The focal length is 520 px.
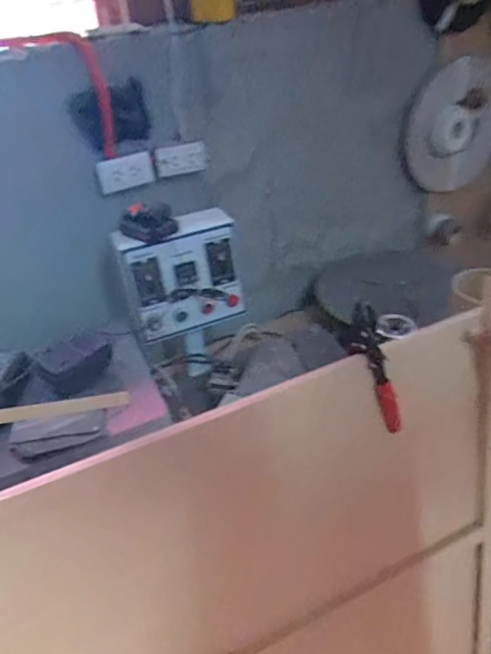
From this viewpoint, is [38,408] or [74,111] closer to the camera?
[38,408]

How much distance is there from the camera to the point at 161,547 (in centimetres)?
93.8

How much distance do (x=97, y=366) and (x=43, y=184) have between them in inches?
19.19

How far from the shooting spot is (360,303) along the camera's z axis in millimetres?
1692

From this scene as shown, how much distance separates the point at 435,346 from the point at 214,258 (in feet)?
1.646

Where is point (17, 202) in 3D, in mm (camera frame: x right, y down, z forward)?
(-508, -276, 1149)

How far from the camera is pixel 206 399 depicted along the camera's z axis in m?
1.176

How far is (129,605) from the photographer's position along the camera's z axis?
3.020 feet

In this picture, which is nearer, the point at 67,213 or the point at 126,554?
the point at 126,554

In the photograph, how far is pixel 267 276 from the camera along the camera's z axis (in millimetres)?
1673

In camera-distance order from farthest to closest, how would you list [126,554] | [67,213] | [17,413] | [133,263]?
[67,213] → [133,263] → [126,554] → [17,413]

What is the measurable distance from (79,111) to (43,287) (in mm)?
411

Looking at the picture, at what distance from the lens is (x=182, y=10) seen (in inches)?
45.78

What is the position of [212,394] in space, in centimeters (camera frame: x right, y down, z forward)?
(-7.4, 15.3, 116.8)

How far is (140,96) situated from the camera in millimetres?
1096

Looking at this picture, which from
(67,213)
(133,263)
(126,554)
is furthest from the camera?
(67,213)

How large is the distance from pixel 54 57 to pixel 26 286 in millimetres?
503

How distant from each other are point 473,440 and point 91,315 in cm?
90.3

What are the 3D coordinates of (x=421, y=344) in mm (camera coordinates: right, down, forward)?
(274, 28, 806)

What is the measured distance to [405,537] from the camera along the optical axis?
0.994m

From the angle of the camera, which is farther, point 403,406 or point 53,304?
point 53,304

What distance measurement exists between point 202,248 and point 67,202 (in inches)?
13.48

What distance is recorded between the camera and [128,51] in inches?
49.09
